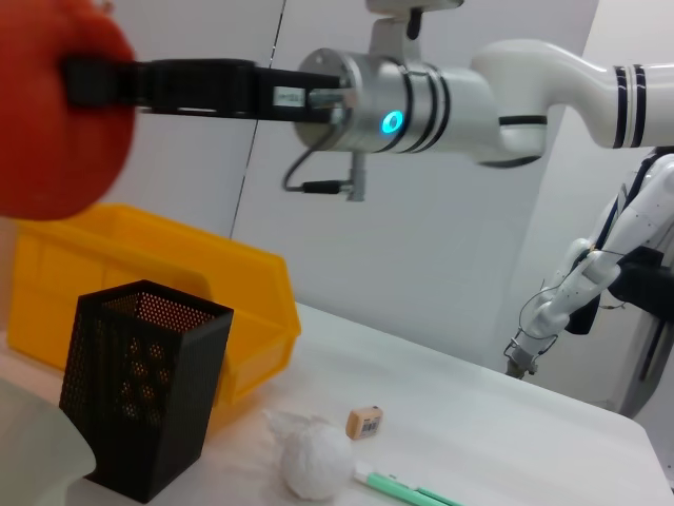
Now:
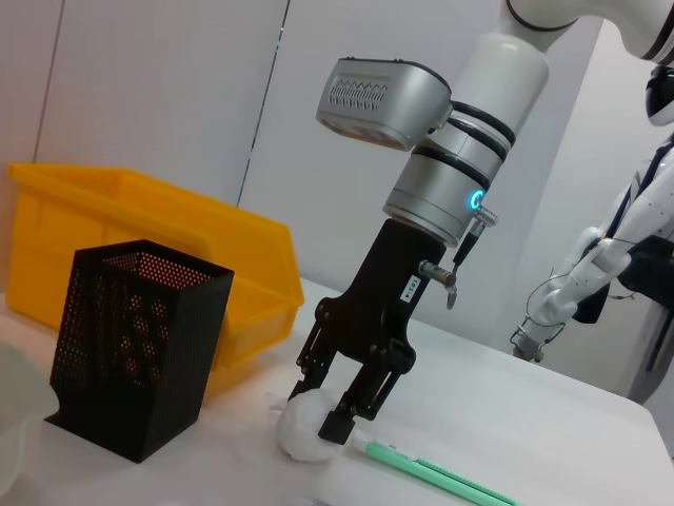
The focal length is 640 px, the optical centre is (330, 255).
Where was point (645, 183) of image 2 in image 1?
[631, 195]
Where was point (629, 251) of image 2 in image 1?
[618, 262]
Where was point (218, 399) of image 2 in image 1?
[220, 433]
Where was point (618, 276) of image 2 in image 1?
[608, 287]
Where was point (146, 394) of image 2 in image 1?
[151, 436]
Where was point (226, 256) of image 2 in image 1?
[225, 290]
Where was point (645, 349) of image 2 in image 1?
[637, 358]
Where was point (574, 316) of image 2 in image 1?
[566, 328]
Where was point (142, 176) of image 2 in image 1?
[139, 212]
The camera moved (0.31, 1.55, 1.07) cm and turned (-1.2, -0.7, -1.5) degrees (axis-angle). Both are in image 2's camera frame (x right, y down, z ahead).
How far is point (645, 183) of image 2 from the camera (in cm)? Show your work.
In image 1: (631, 195)
Lens distortion: small
Without the rotation = (631, 195) rotated by (1.2, 0.7, 1.5) degrees = (643, 189)
Shift in y = 189 − 183 = 6 px, too small to triangulate
Estimated depth ≈ 193.0 cm
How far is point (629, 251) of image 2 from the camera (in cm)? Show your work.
In image 1: (618, 262)
Lens distortion: small
Without the rotation = (618, 262) rotated by (1.2, 0.7, 1.5) degrees = (627, 256)
Shift in y = 256 − 251 = 5 px, too small to triangulate
Estimated depth ≈ 186.8 cm
